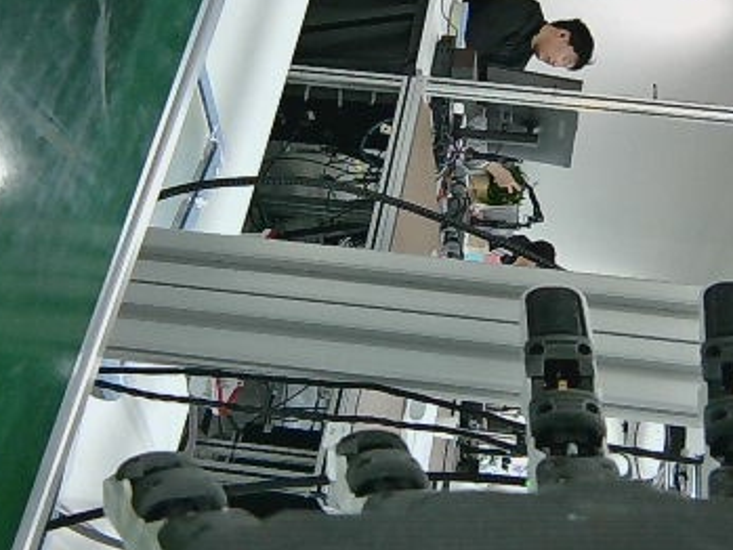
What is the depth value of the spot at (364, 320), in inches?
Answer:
17.9
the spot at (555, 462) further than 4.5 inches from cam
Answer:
Yes.
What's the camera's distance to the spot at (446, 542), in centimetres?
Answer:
10.0
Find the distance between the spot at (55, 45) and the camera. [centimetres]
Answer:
26.1
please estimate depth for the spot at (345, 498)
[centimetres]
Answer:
21.9
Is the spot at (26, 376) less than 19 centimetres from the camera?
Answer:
No.
